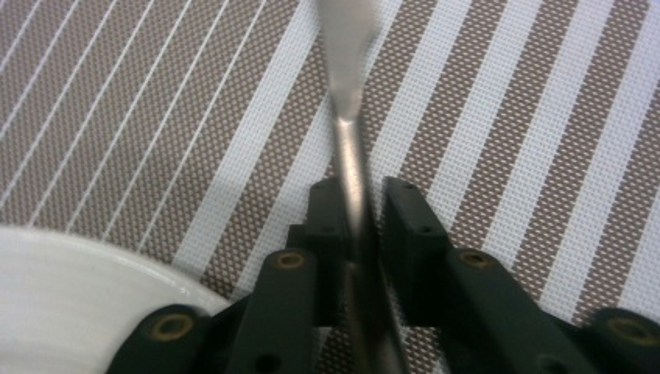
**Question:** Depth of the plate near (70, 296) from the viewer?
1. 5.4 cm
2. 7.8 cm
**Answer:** 2. 7.8 cm

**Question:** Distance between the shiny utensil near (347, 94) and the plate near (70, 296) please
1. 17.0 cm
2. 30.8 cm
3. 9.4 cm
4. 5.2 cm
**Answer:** 3. 9.4 cm

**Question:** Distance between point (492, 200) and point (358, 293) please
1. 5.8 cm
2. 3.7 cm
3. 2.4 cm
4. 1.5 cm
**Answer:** 1. 5.8 cm

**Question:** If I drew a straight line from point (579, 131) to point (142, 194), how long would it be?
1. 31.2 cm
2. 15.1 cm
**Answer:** 2. 15.1 cm

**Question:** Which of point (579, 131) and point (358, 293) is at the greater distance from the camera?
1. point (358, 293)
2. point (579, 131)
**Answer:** 2. point (579, 131)

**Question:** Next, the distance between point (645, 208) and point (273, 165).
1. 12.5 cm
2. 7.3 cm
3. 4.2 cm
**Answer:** 1. 12.5 cm

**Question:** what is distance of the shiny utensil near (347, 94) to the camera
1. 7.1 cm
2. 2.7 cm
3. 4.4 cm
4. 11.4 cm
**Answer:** 4. 11.4 cm

